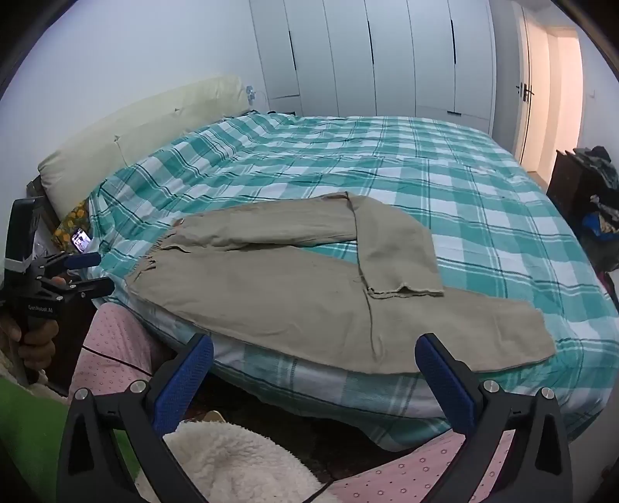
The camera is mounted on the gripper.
Depth estimate for pixel (328,248), please. Use centimetres. Round it.

approx. 52 cm

Pixel (136,183) is how far from the camera (centimetres)? Round it.

approx. 75 cm

Looking at this photo, what's the depth of pixel (359,154) (centimetres)? Round it.

approx. 91 cm

What's the distance from my viewpoint to pixel (471,244) (centimetres)? Round it.

approx. 47 cm

Give me the depth of pixel (306,463). Use centimetres. Round it.

approx. 55 cm

